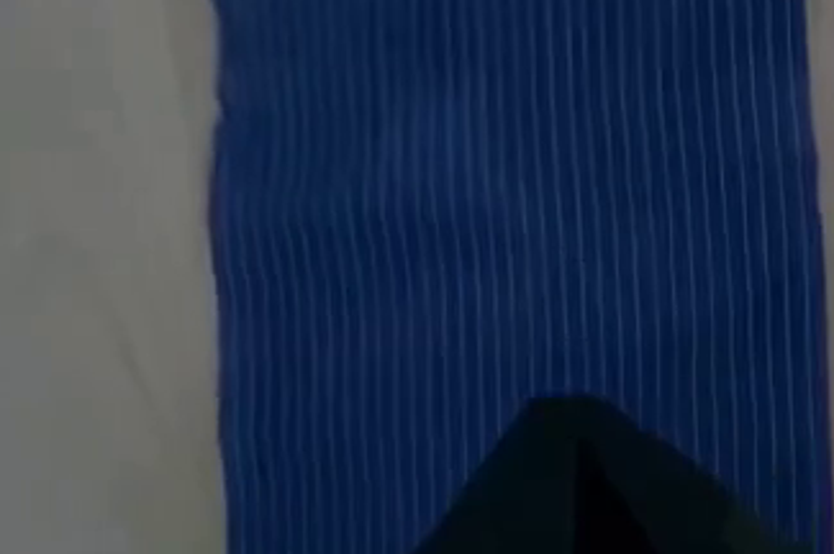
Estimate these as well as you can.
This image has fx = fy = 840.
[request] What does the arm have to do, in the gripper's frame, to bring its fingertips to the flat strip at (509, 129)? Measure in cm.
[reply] 0.8 cm to the left, then 3.2 cm up, then 4.3 cm forward
